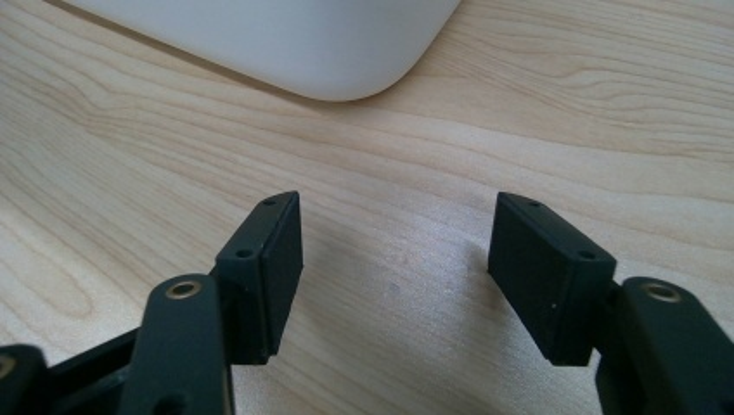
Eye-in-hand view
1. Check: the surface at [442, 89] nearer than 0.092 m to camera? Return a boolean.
false
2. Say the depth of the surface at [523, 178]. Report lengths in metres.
About 0.124 m from the camera.
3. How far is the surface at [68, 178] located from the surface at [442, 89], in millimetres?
Somewhere around 138 mm.
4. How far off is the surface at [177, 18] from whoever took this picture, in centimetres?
About 12.7 cm.
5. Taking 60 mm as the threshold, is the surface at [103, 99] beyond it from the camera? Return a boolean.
true
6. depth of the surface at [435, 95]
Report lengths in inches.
I'd say 5.6 in.
